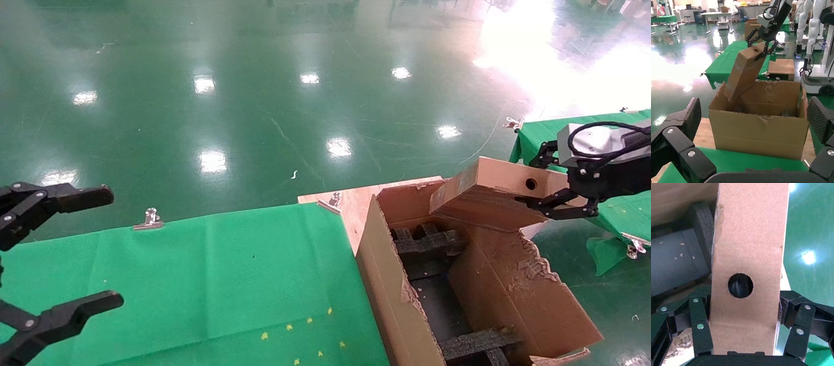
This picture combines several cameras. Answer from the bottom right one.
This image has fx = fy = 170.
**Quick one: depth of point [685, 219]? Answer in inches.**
That's 22 in.

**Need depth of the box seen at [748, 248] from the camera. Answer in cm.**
11 cm, roughly.

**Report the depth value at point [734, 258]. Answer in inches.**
4 in from the camera.

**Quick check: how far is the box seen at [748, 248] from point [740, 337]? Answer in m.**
Around 0.06 m.

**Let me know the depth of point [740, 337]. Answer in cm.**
Somewhere near 12 cm.

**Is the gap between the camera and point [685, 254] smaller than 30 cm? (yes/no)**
no

